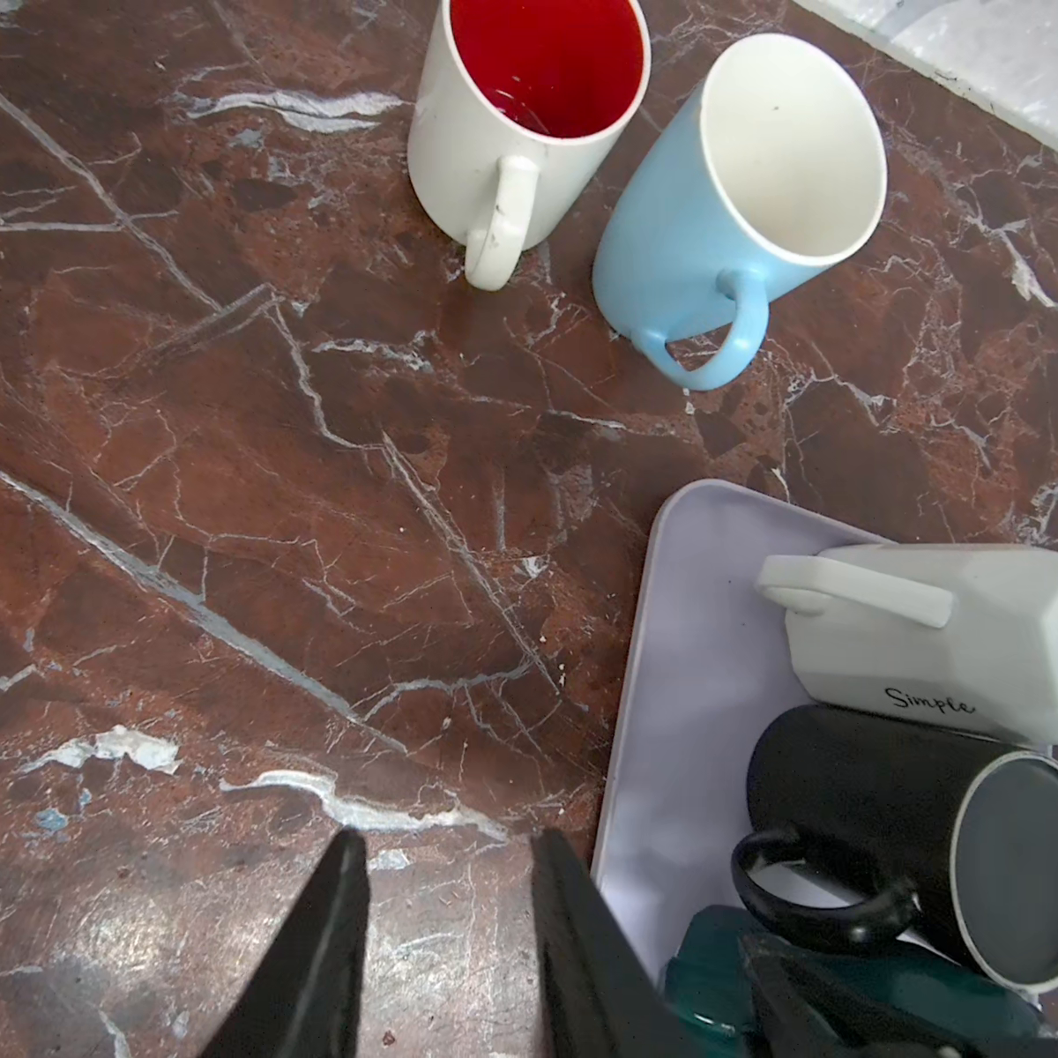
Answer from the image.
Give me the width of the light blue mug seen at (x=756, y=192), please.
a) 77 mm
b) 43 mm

a

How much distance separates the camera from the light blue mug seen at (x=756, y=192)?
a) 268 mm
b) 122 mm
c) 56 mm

a

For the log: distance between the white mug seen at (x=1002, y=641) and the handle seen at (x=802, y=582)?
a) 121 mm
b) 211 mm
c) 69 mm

c

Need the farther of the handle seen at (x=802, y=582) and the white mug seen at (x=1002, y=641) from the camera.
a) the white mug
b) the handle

b

